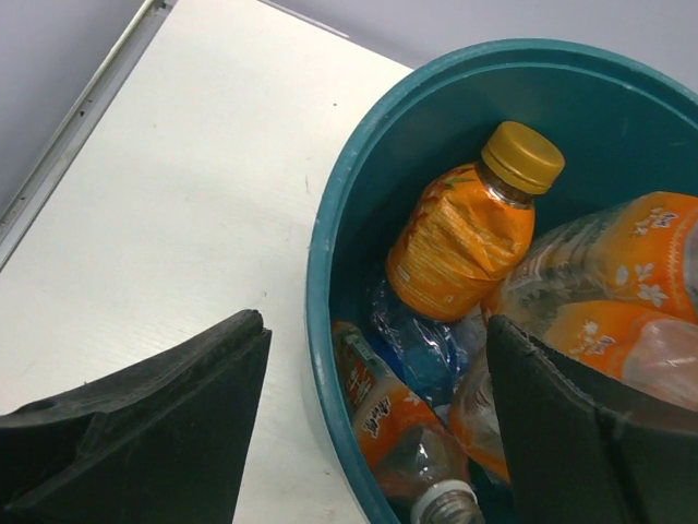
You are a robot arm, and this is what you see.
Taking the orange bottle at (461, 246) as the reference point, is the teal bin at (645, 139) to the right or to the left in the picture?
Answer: Right
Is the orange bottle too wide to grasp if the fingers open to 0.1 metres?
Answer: No
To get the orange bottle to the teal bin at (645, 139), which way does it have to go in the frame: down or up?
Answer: Up
